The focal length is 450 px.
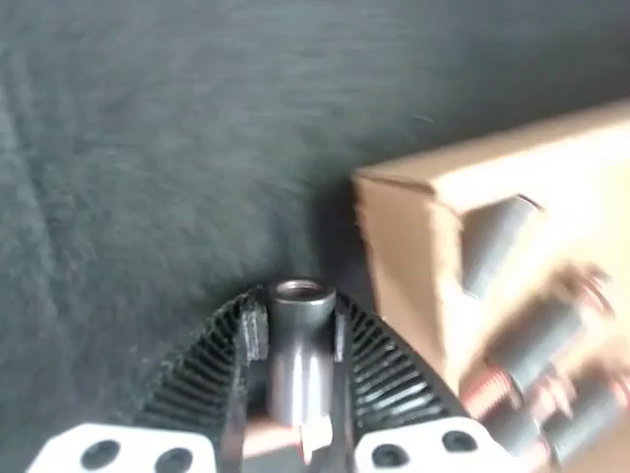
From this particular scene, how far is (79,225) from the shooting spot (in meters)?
0.127

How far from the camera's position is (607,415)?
211 millimetres

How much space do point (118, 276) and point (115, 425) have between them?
0.065 m

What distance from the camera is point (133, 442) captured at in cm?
7.3

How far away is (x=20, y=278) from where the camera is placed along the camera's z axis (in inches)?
4.86

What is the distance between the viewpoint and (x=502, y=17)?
17.8cm

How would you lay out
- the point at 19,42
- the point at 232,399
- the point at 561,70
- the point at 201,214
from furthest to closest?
the point at 561,70
the point at 201,214
the point at 19,42
the point at 232,399

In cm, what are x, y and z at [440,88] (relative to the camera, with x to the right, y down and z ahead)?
(4.9, -5.4, 17.2)

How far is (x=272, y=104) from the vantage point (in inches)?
5.70

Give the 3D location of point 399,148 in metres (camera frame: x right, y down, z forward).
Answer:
(0.033, -0.031, 0.169)

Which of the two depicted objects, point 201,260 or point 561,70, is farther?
point 561,70

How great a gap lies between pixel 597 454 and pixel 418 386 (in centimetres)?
18.7

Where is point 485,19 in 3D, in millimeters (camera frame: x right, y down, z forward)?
(68, -82, 175)

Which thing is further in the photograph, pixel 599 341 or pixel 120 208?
pixel 599 341

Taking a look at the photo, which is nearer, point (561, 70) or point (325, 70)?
point (325, 70)

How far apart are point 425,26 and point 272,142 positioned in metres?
0.073

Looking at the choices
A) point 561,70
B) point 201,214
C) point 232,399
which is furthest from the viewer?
point 561,70

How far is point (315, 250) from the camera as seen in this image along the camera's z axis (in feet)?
0.531

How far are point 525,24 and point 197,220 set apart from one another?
0.503 ft

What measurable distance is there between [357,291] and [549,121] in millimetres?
112

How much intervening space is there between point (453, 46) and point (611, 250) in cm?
12.1

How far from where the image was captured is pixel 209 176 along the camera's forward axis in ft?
0.461

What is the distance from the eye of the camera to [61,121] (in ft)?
0.396
